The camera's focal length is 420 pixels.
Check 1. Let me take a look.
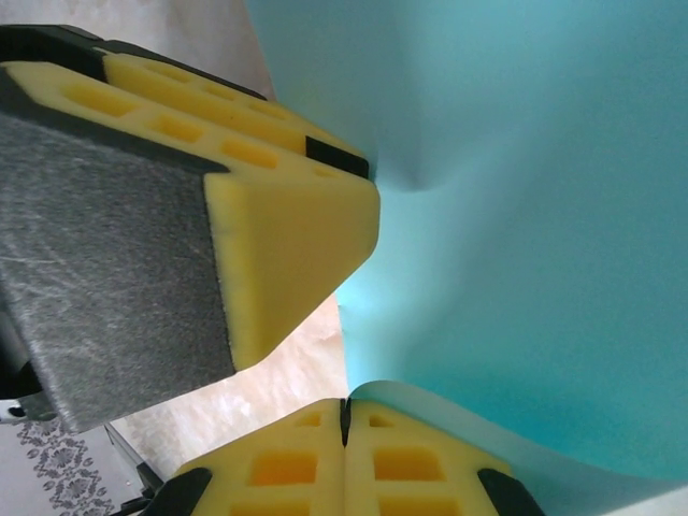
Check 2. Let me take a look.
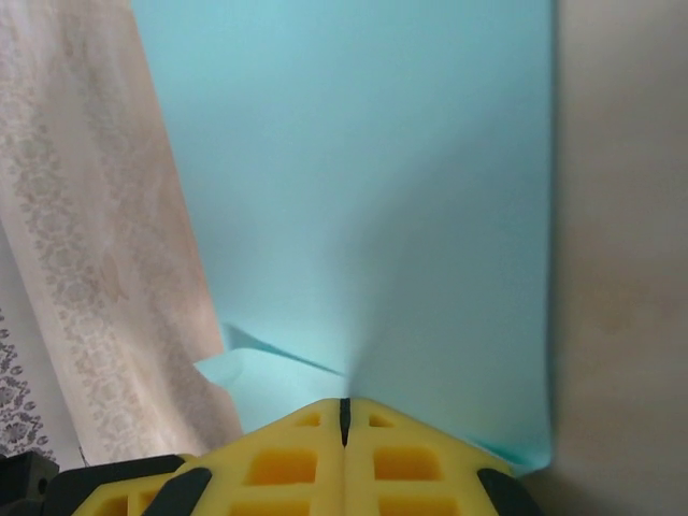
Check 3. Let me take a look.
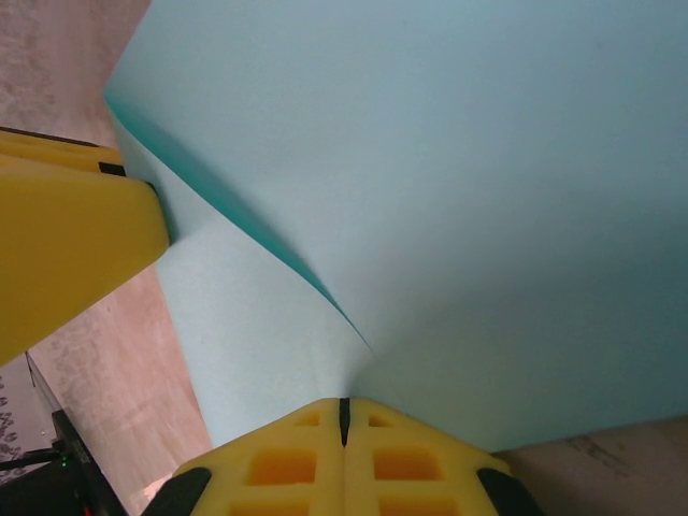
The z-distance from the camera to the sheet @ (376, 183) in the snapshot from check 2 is 0.072 m.
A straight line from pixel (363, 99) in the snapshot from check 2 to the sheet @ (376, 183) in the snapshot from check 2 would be 0.014 m long.
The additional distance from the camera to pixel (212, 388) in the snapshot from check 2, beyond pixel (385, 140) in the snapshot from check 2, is 0.090 m.
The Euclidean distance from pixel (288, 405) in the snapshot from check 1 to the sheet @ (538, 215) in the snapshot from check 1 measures 0.137 m.
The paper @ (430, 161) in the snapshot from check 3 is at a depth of 0.066 m.
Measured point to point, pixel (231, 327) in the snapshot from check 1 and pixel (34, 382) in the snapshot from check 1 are 0.045 m apart.
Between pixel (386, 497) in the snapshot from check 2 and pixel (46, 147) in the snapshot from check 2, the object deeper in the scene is pixel (46, 147) in the snapshot from check 2.
